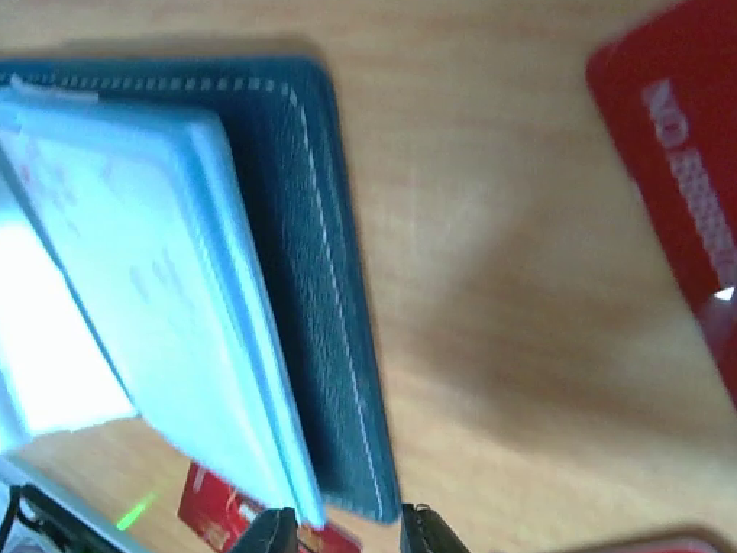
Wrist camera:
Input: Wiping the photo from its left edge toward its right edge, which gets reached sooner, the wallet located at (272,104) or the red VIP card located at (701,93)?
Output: the wallet
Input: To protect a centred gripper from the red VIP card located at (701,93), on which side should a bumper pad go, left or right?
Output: right
